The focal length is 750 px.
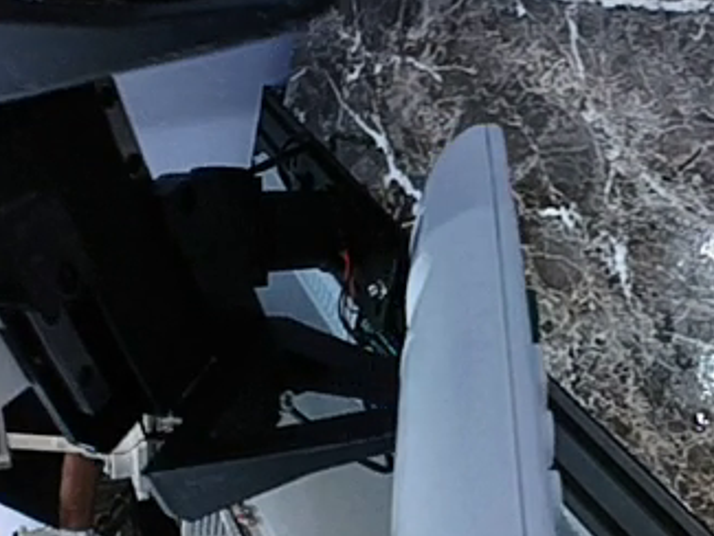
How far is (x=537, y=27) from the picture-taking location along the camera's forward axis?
38.1 centimetres

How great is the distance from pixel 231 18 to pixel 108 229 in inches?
3.34

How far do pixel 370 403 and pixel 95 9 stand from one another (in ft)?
0.36

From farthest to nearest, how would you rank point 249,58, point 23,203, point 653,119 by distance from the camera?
point 249,58 → point 653,119 → point 23,203

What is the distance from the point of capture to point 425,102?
1.590 ft

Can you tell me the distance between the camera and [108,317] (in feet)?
0.61

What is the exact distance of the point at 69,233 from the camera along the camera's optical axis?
6.58 inches

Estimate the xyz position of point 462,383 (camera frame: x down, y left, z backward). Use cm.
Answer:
(1.5, -1.4, -9.9)

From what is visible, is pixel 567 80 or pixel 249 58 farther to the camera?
pixel 249 58

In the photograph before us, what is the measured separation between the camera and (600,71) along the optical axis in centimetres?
34.4

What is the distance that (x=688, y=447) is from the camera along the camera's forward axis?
314mm

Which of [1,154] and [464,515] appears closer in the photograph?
[464,515]

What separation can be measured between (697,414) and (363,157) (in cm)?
33.5

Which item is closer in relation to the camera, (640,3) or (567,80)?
(640,3)

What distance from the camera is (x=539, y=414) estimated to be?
95 millimetres

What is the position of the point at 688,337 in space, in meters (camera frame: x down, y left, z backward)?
(0.033, -0.146, -0.310)

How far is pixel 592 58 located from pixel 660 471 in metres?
0.20

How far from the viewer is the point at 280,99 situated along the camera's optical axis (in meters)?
0.72

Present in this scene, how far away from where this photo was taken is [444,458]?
0.09 m

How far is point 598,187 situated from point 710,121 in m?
0.07

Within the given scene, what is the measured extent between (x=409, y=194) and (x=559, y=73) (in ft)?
0.54

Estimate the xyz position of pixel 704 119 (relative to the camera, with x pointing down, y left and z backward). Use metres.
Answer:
(-0.062, -0.147, -0.292)

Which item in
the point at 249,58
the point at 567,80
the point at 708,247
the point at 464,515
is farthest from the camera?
the point at 249,58
